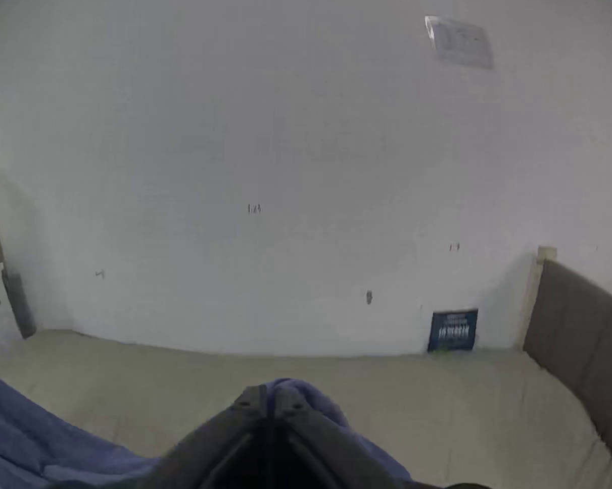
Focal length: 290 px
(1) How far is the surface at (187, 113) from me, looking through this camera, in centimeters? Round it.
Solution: 76 centimeters from the camera.
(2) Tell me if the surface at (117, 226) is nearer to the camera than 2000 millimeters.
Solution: yes
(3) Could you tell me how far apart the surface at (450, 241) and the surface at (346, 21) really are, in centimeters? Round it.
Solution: The distance is about 73 centimeters.
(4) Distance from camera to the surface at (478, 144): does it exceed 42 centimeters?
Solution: yes
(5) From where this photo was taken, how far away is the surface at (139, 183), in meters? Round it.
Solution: 0.82 meters.
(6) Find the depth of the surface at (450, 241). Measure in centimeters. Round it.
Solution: Somewhere near 83 centimeters.
